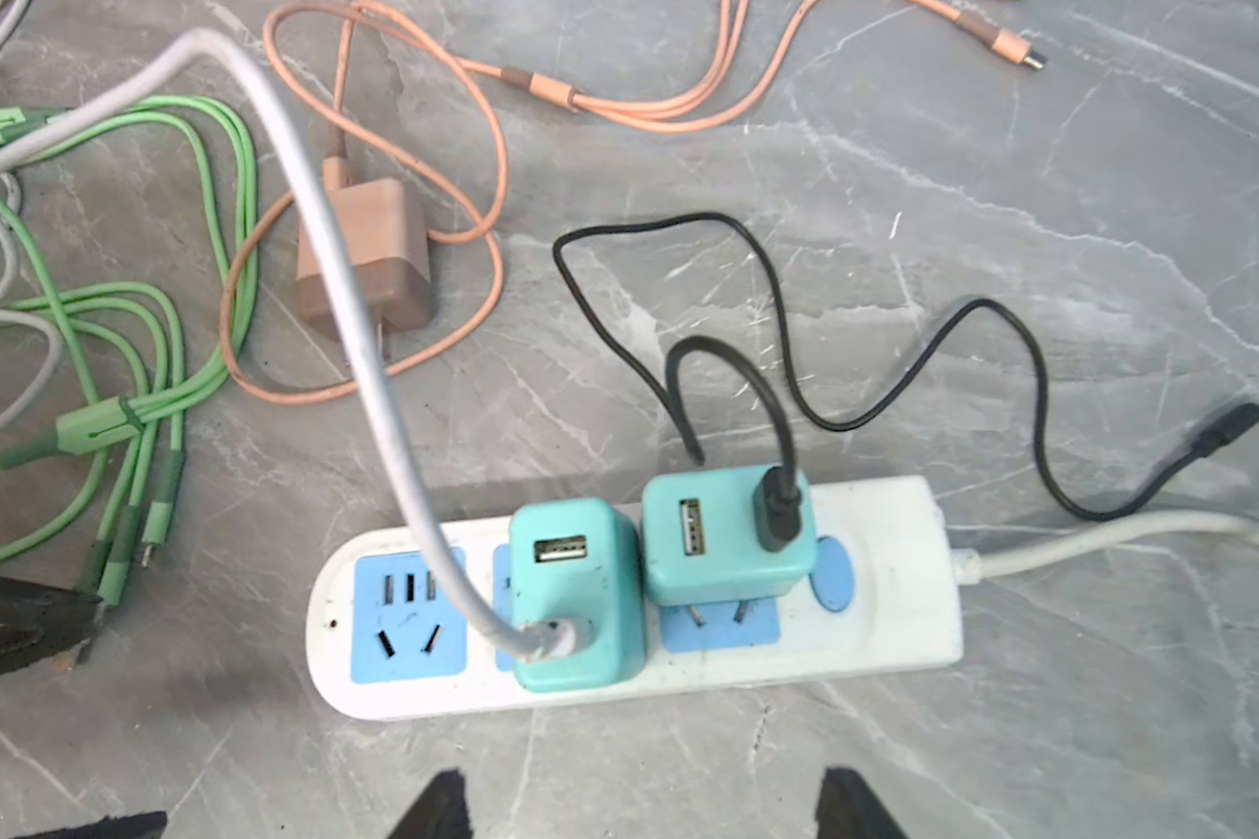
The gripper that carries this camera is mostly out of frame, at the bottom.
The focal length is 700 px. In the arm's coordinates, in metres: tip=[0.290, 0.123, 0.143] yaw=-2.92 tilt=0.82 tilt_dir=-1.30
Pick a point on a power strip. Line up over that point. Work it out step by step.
Power strip: at (891, 556)
Where the gripper would land: (672, 739)
Gap right in the image ≈ 0.064 m
Gap up in the image ≈ 0.048 m
Image right, in the arm's axes = (cos(yaw), sin(yaw)) = (cos(-2.92), sin(-2.92)) = (-0.976, -0.220)
Image up, in the arm's axes = (-sin(yaw), cos(yaw)) = (0.220, -0.976)
Move = gap right × image right + gap up × image up = 0.064 × (-0.976, -0.220) + 0.048 × (0.220, -0.976) = (-0.052, -0.061) m
Goal = tip + move = (0.290, 0.123) + (-0.052, -0.061) = (0.238, 0.062) m
Distance to move = √((-0.052)² + (-0.061)²) = 0.080 m
Lined up before the move (within 0.02 m)? 0.080 ≥ 0.02, so no
